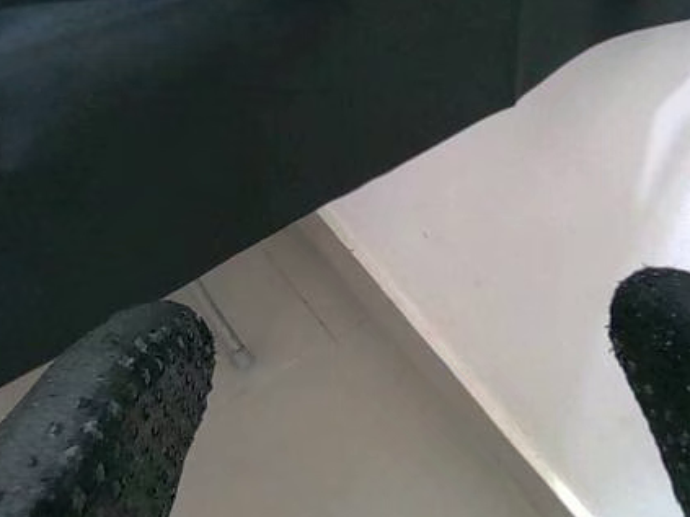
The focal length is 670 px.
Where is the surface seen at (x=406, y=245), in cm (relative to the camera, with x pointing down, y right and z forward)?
(-1.5, 7.8, 82.9)

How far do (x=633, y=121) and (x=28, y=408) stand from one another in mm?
526

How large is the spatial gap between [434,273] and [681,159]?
14.31 inches

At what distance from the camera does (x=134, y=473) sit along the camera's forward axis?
7.3 centimetres

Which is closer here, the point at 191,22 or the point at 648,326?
the point at 648,326

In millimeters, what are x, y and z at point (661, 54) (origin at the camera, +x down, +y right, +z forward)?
(-148, 230, 472)

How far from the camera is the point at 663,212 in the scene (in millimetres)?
526

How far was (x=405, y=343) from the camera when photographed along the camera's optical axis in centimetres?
89.5

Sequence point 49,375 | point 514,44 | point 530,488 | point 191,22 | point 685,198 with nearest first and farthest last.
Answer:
point 49,375
point 191,22
point 514,44
point 685,198
point 530,488

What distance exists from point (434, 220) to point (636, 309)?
692 mm

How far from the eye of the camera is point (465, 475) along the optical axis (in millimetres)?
848

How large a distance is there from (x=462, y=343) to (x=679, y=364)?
0.754 m

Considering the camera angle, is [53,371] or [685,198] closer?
[53,371]

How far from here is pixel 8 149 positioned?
0.586 feet

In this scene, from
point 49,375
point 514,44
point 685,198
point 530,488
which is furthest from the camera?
point 530,488

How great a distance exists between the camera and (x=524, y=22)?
293 millimetres

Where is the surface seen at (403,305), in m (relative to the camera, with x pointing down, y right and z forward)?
(0.063, 0.078, 0.870)

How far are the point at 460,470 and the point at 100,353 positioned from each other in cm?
83.4

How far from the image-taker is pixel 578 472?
0.772 meters

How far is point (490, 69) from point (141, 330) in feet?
0.799

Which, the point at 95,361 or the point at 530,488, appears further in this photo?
the point at 530,488

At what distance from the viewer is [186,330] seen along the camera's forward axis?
0.094 metres

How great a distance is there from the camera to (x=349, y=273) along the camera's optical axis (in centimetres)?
92.5
